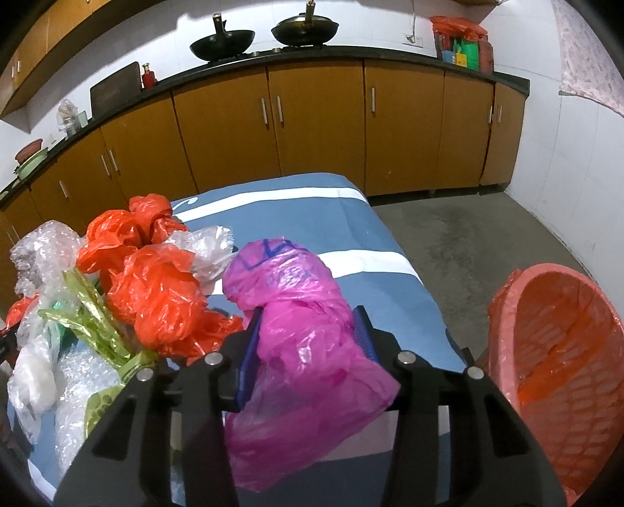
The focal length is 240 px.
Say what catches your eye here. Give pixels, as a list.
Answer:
- orange basket (562,374)

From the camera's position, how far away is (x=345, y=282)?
18.2 centimetres

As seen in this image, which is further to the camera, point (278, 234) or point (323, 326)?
point (278, 234)

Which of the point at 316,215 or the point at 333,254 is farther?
the point at 316,215

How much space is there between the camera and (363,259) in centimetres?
19.9

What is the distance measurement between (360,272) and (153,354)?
16.1cm

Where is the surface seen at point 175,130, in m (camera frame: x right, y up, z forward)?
(-0.536, 0.488, 0.745)

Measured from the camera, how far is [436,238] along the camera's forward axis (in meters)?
0.97

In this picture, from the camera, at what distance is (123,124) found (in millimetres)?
648

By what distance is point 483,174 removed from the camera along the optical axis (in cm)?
111.7

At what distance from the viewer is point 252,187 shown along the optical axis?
323mm

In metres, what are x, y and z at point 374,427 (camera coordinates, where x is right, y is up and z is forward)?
(0.036, -0.097, 0.104)

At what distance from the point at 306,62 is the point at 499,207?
1.33 meters

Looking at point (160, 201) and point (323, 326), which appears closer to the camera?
point (323, 326)

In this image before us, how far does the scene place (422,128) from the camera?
3.000ft

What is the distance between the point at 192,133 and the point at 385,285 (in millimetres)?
939

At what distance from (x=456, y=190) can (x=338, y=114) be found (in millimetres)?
917

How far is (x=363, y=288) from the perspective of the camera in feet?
0.58
